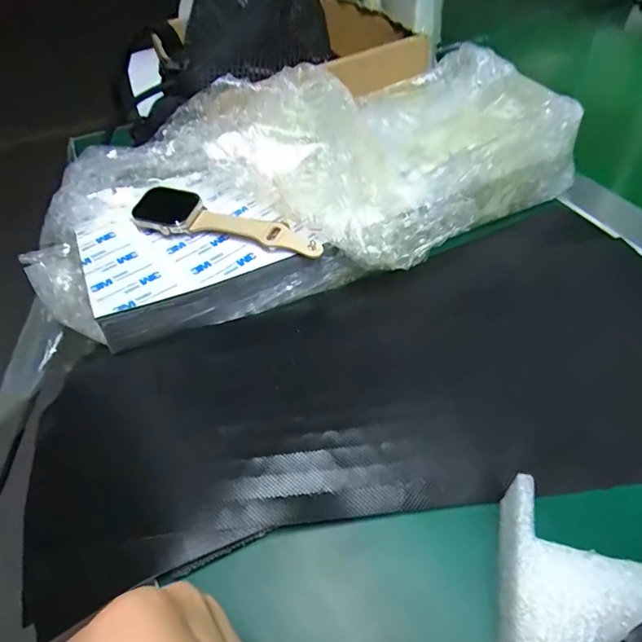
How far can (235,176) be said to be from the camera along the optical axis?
31.3 centimetres

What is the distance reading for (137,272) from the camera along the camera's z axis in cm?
28.0

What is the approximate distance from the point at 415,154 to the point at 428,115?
5.6 cm

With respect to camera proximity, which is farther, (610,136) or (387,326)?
(610,136)

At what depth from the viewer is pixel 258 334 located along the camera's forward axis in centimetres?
30.5

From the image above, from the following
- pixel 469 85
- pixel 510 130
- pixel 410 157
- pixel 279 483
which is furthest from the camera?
pixel 469 85

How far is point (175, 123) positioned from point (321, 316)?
0.559ft

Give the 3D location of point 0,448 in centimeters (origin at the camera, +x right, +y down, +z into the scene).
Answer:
(-31.7, 12.6, 45.3)

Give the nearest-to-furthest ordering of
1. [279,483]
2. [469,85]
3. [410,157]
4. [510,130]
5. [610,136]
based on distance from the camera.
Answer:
[279,483]
[510,130]
[410,157]
[469,85]
[610,136]

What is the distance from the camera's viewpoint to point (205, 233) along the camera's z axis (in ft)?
0.983

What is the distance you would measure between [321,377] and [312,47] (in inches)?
11.76

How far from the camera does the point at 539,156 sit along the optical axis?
1.016 ft

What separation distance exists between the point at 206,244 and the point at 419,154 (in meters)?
0.162

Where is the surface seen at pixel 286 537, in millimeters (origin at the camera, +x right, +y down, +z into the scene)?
(-16, 100, 213)

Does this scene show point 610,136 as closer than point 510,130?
No

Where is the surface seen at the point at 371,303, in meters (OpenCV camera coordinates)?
(0.036, -0.013, 0.328)

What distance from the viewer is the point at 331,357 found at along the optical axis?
33.3 centimetres

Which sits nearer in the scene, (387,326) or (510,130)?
(510,130)

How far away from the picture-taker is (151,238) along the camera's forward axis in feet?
0.995

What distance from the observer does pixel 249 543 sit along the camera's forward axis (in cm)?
21.0

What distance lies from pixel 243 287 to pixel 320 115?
12.9 cm

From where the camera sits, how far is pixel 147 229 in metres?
0.305

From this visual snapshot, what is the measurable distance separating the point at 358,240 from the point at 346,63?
177 millimetres
